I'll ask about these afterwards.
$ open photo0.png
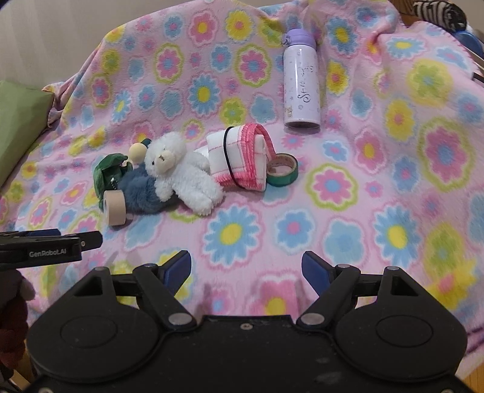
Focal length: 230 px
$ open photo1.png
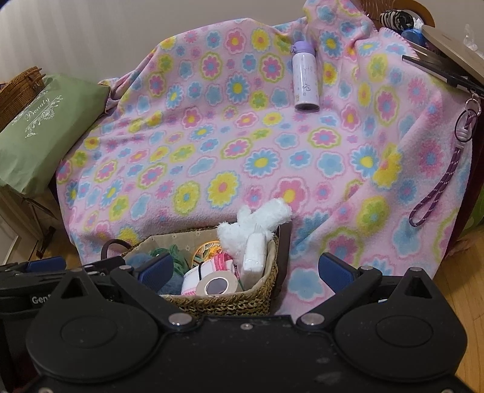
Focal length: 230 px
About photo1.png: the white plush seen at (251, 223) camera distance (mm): 315
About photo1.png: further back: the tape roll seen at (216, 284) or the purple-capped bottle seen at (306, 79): purple-capped bottle
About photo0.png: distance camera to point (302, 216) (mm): 250
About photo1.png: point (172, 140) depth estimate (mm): 552
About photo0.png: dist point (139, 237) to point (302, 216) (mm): 199
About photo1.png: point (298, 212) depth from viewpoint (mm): 324
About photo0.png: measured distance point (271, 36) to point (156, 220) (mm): 379
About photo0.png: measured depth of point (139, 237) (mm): 256
